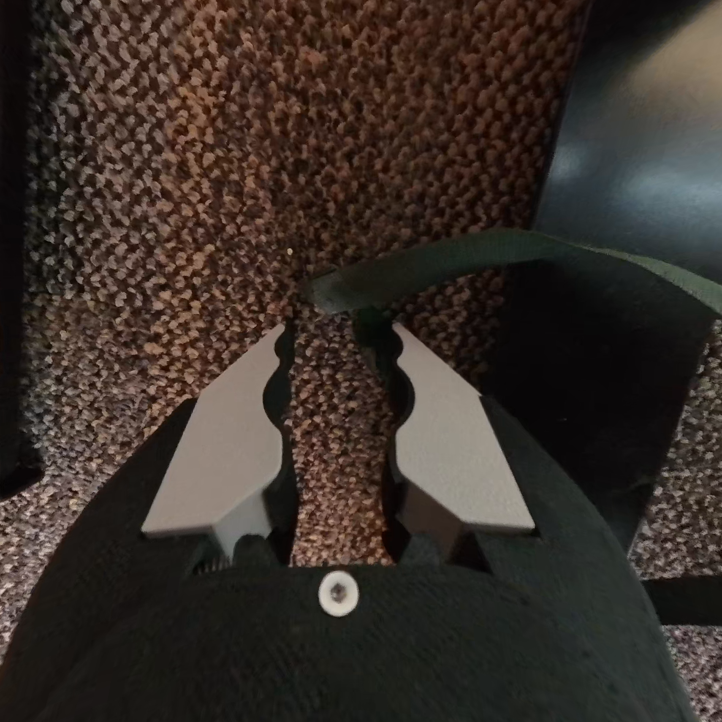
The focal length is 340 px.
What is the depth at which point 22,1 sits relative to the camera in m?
0.113

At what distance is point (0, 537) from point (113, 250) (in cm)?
15.7

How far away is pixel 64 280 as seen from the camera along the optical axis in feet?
0.473

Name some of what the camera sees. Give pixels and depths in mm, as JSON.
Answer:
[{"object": "strap", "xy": [487, 258], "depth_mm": 128}]

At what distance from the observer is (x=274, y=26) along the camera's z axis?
5.19 inches

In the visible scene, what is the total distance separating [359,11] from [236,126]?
0.215 feet

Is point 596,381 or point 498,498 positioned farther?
point 596,381

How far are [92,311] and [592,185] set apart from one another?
20.7cm

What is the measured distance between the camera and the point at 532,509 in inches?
2.67

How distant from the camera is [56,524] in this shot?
0.163m

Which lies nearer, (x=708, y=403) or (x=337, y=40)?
(x=337, y=40)

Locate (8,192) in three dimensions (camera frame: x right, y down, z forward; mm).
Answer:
(-130, -62, 117)

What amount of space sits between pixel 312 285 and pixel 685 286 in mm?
139

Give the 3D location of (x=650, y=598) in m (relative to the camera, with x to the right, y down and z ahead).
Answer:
(0.144, 0.118, 0.180)

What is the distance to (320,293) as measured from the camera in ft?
0.476

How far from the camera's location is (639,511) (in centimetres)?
14.3

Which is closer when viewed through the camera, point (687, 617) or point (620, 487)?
point (620, 487)

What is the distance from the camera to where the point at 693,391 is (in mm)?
167
